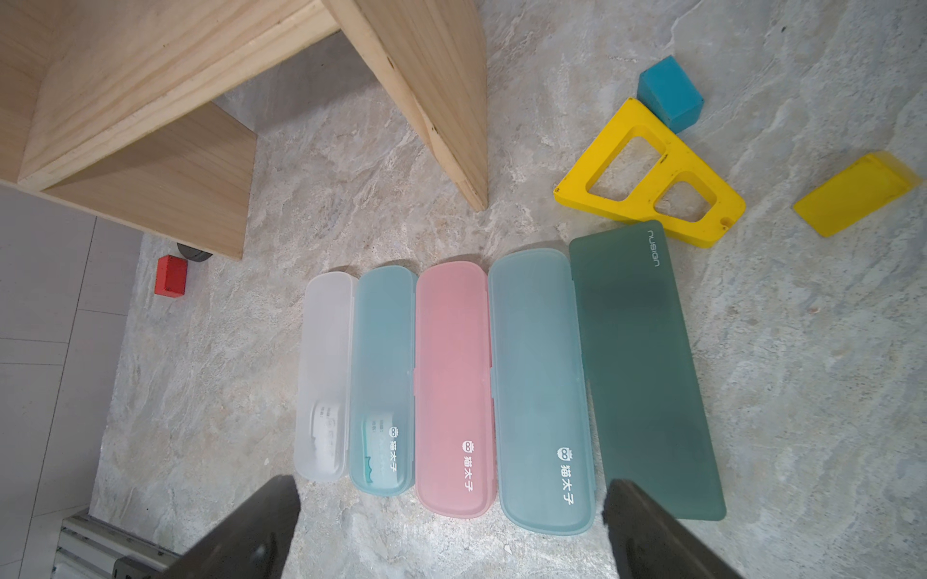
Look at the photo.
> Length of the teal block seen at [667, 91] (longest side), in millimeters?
around 55 mm
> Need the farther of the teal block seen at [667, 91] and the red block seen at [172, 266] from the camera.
the red block
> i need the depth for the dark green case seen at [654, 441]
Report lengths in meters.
around 0.231 m
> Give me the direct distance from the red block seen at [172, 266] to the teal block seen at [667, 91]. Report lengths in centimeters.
around 69.5 cm
